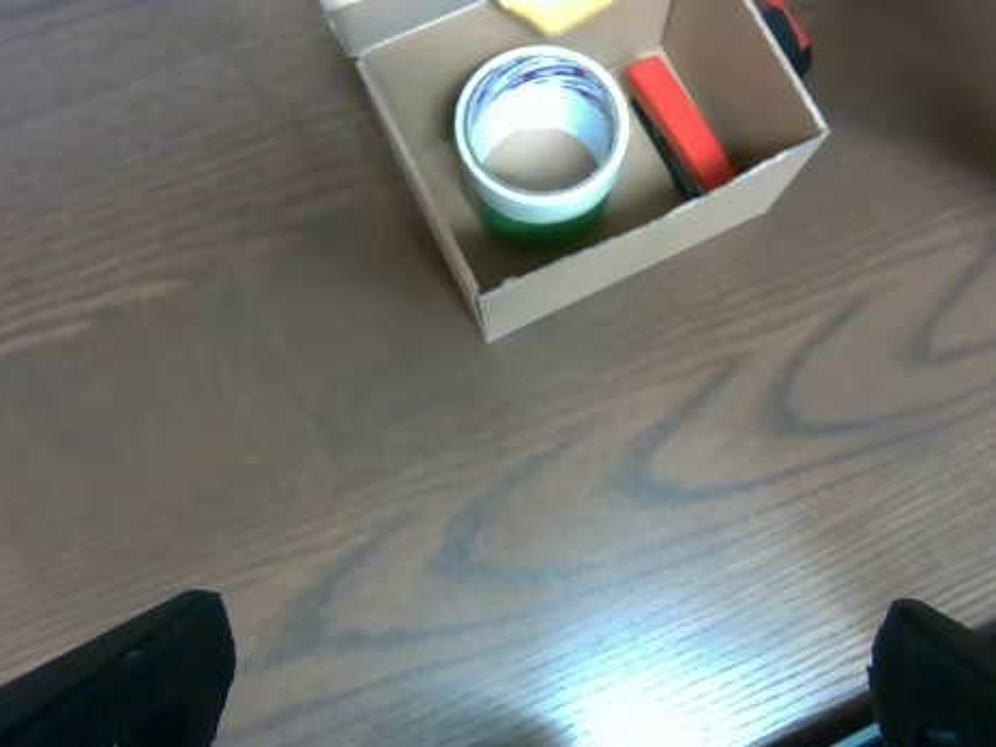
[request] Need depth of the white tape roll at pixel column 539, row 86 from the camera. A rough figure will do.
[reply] about 0.39 m
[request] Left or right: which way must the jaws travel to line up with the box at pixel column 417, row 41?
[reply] left
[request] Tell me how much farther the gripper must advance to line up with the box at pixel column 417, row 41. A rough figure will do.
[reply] about 0.32 m
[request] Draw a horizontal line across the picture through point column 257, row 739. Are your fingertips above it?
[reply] yes
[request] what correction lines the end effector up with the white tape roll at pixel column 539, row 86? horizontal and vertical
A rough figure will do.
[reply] left: 0.00 m / up: 0.05 m
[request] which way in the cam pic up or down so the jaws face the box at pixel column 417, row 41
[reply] up
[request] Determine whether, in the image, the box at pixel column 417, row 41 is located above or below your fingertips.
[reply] above
